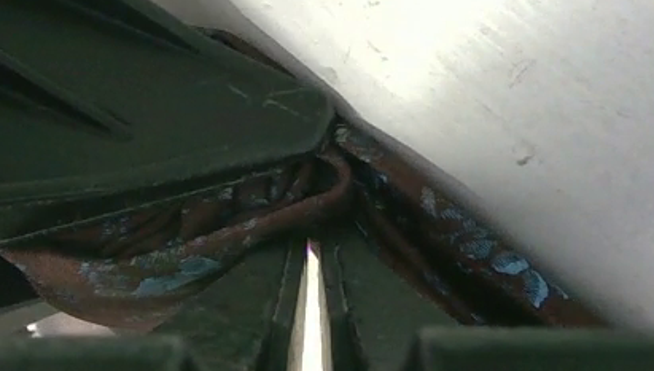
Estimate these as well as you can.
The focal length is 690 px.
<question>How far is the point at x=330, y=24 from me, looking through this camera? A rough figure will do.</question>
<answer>5 inches.</answer>
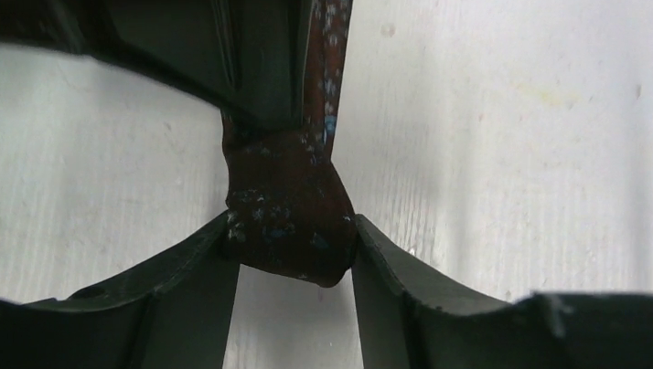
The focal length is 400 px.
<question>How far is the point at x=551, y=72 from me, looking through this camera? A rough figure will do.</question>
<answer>7 inches.</answer>
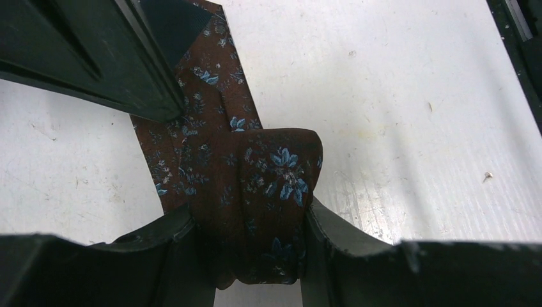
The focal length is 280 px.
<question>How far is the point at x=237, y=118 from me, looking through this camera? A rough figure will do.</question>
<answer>7 inches.</answer>
